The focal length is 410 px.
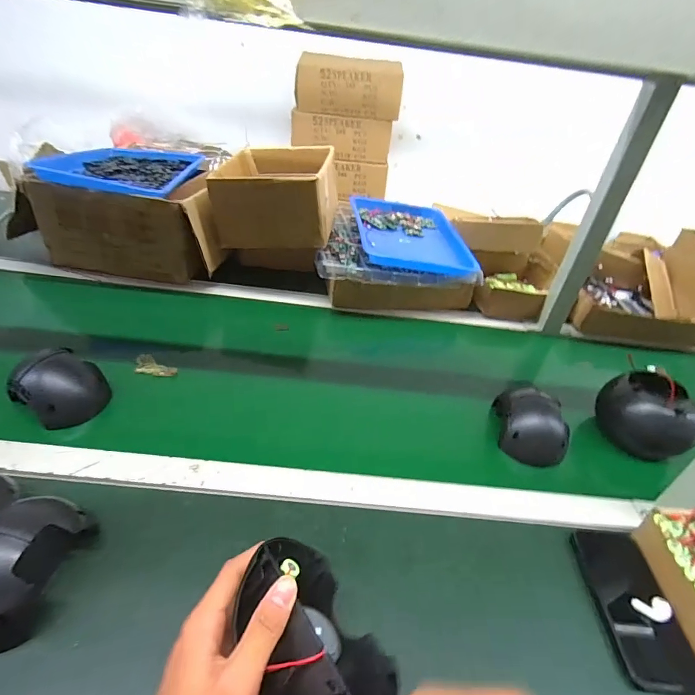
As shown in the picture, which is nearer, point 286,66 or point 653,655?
point 653,655

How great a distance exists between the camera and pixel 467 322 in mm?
900

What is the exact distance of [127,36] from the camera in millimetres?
1802

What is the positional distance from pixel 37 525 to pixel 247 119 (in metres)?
2.244

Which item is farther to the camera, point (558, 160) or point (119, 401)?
point (558, 160)

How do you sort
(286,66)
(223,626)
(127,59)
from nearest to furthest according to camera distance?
(223,626) → (127,59) → (286,66)

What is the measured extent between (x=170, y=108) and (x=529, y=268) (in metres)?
1.923

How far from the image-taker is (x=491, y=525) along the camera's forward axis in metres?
0.453

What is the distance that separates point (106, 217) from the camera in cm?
75.6

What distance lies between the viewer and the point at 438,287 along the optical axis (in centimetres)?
83.6

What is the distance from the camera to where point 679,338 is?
848mm

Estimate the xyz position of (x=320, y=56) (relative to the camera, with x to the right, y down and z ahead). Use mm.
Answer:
(-116, -1233, 1718)

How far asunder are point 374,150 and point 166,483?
1.866 m

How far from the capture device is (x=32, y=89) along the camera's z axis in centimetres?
165.7

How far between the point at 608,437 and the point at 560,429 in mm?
114

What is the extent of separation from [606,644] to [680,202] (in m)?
1.360

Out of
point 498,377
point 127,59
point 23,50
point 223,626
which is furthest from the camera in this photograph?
point 127,59

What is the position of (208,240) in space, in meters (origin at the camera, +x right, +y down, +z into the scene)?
(-0.282, -0.215, 0.819)

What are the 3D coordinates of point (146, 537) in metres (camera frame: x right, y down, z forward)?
(-0.215, 0.202, 0.432)

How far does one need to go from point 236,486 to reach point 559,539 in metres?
0.376

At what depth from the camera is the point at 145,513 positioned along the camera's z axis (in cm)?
44.5

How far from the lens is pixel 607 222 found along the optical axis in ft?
2.379

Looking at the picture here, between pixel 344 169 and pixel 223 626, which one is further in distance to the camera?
pixel 344 169
